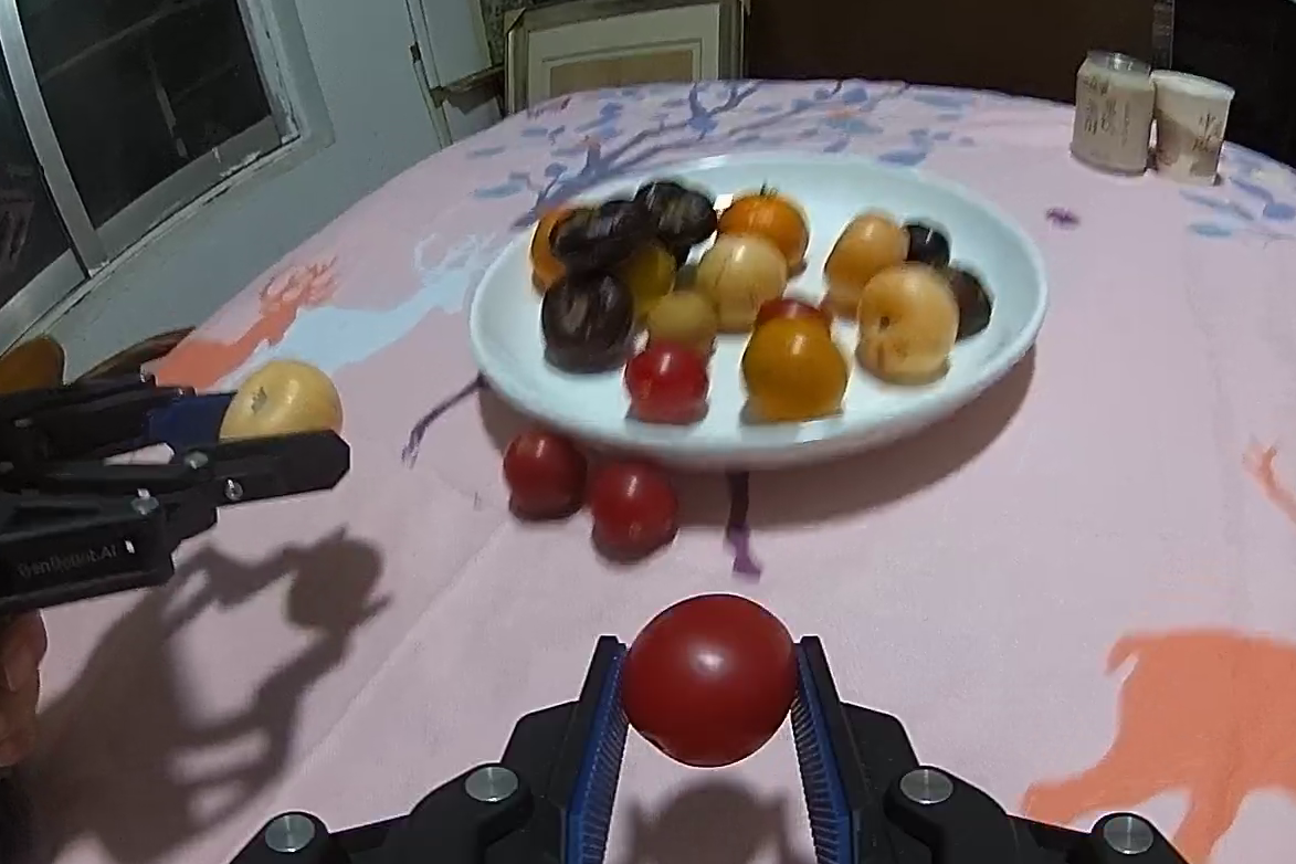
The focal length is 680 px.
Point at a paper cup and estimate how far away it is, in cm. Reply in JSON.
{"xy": [1189, 104], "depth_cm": 35.8}
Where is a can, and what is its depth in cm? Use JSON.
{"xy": [1115, 94], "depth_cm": 38.0}
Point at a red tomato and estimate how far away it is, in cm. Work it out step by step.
Pixel: (709, 677)
Endpoints: (656, 745), (766, 609)
Apparent size = sqrt((766 - 656)**2 + (745 - 609)**2) = 175 px
Real size ~ 2.9 cm
Depth = focal length * real size / apparent size = 680 * 2.9 / 175 = 11.3 cm
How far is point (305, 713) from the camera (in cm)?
18.9
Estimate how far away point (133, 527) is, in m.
0.107
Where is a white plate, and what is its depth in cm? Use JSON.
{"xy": [832, 189], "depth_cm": 36.5}
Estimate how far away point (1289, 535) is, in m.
0.183
